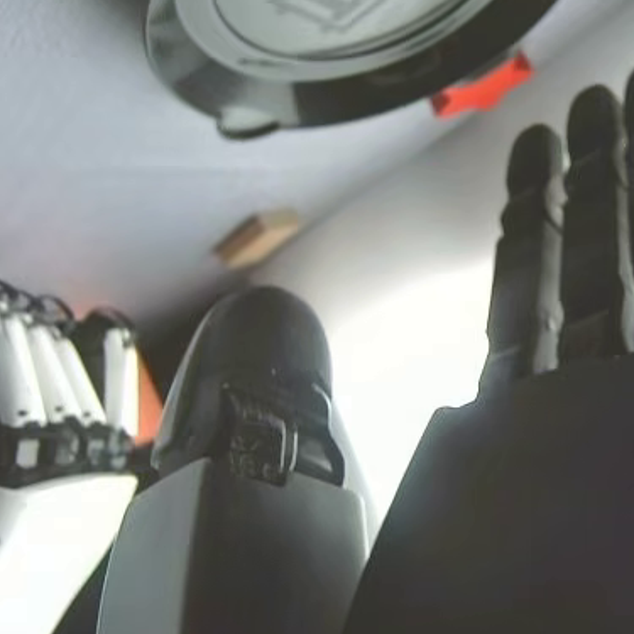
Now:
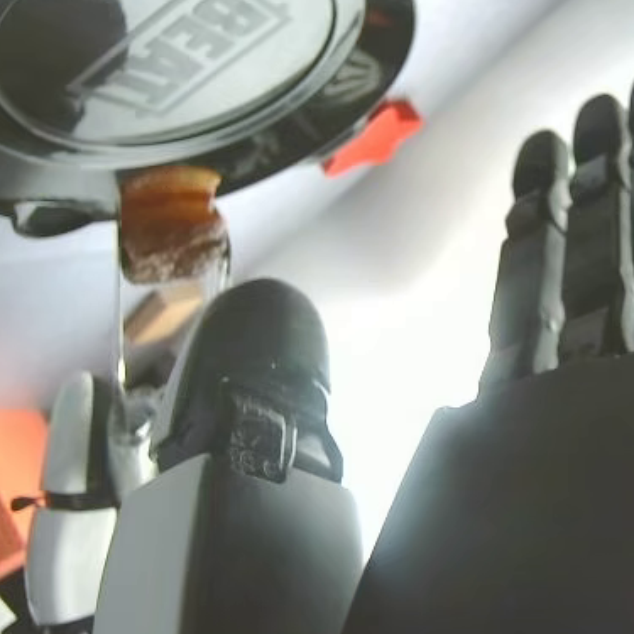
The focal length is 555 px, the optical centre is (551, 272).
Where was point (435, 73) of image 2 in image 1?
[553, 25]
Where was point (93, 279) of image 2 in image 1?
[215, 193]
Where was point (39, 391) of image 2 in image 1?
[135, 301]
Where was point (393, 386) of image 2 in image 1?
[464, 330]
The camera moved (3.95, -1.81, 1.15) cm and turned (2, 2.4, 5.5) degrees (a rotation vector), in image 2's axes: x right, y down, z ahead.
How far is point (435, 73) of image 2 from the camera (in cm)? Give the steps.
In image 1: (553, 25)
Lens distortion: small
With the camera's turn undone = (553, 25) rotated by (-2, -2.4, -5.5) degrees = (507, 50)
Disparity in x = 507 − 435 = 72 px
Pixels from centre = 507 − 551 = -44 px
Depth = (focal length × move right − pixels from centre × move ahead) ÷ disparity = (555 × 3.95 − (-44) × 1.15) ÷ 72 = (2192.25 − (-50.6)) ÷ 72 = 2242.85 ÷ 72 = 31.2 cm
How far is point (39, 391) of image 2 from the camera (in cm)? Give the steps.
In image 1: (135, 301)
Lens distortion: too large to triangulate
Estimated depth ≈ 39.1 cm
